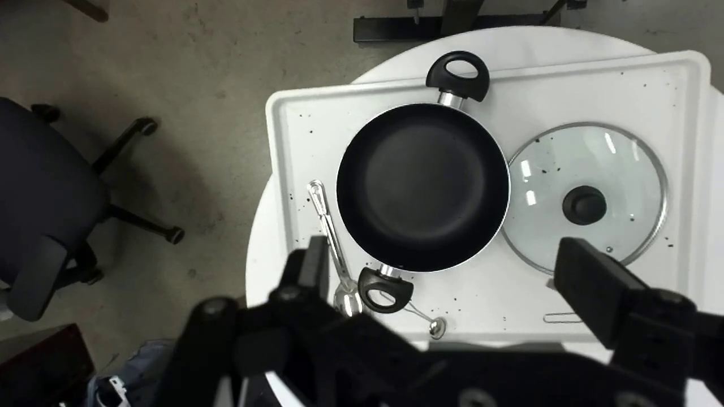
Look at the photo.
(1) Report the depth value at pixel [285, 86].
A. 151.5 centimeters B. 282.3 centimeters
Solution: A
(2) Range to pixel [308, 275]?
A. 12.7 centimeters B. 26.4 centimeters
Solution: A
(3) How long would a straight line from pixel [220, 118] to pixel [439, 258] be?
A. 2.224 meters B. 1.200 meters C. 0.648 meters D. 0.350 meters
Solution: B
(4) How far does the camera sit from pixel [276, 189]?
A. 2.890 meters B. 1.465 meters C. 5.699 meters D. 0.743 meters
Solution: D
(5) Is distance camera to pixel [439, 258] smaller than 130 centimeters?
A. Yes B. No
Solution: A
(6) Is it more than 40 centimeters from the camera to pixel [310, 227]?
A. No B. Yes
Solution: B
